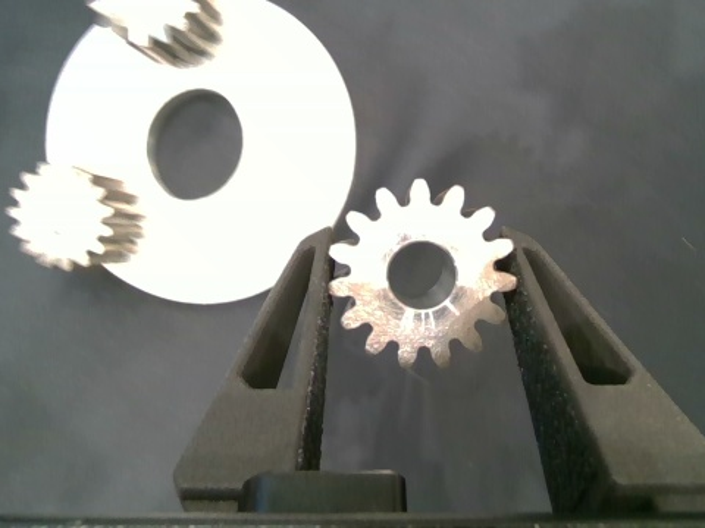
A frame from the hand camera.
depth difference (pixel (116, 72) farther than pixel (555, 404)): 13.0 cm.
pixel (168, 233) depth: 20.9 cm.
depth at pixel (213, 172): 21.4 cm.
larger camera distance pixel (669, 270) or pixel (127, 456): Pixel (127, 456).
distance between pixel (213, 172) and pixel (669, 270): 19.6 cm.
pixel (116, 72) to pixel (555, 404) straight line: 21.7 cm.
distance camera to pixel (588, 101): 18.8 cm.
